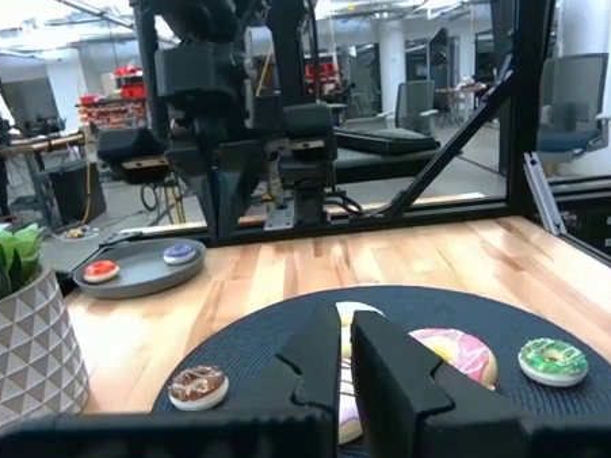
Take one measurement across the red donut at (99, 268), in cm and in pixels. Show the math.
Physical size: about 5.1 cm
Edges: (83, 272), (117, 272)
Size in the image = 117 - 83 = 34 px
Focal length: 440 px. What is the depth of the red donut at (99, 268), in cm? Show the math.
Depth = focal length * physical size / size in the image = 440 * 5.1 / 34 = 66.0 cm
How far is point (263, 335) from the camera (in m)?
0.480
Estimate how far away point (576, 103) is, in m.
3.391
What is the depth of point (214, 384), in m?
0.382
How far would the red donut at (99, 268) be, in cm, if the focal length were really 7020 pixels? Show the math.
Depth = focal length * physical size / size in the image = 7020 * 5.1 / 34 = 1053.0 cm
